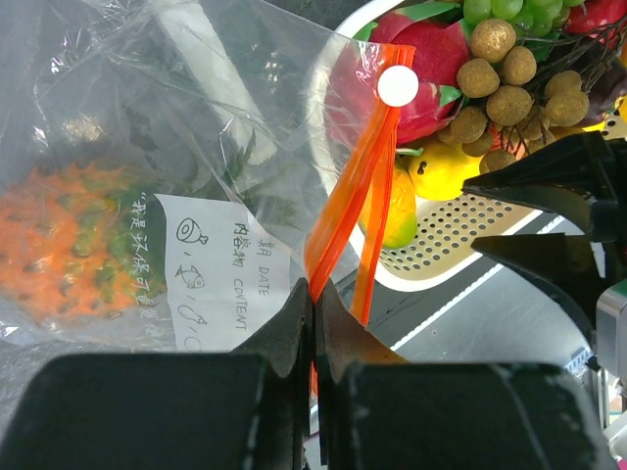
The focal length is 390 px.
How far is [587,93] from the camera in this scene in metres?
0.288

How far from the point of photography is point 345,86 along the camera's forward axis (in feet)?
0.893

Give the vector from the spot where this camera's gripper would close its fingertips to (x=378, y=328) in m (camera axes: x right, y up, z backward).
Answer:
(0.074, -0.093, -0.320)

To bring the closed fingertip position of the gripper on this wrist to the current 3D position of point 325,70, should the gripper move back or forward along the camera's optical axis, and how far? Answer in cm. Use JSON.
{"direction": "forward", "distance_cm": 12.0}

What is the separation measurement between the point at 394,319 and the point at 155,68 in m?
0.367

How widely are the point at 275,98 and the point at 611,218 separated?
22.7cm

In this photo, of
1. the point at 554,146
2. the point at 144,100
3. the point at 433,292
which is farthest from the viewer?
the point at 433,292

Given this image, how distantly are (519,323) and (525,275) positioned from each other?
39.7cm

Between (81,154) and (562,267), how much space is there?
1.124 feet

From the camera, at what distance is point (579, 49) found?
0.908 ft

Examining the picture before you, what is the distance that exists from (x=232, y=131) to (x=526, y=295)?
50.1 centimetres

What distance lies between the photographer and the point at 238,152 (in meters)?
0.305

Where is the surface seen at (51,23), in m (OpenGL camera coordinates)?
(-0.172, 0.138, -0.245)

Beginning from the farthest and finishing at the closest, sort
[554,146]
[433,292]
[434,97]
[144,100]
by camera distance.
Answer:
[433,292] → [144,100] → [434,97] → [554,146]

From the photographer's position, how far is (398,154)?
32.0 cm

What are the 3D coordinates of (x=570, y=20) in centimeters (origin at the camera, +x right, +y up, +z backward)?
(21.7, 18.7, -32.7)

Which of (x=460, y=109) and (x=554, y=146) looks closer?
(x=554, y=146)

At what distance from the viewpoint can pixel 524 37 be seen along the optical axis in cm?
26.4

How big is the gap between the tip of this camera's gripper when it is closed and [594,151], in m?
0.178

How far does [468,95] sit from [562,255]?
0.125 metres

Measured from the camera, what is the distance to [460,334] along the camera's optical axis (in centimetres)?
54.6

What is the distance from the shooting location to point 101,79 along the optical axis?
0.878ft

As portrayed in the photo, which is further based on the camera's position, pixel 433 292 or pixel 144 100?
pixel 433 292

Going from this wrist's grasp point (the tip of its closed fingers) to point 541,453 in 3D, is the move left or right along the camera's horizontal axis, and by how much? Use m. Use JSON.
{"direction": "right", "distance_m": 0.019}

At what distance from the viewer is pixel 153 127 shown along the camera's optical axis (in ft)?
0.944

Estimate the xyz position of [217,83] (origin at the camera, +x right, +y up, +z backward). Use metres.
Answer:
(-0.076, 0.115, -0.287)
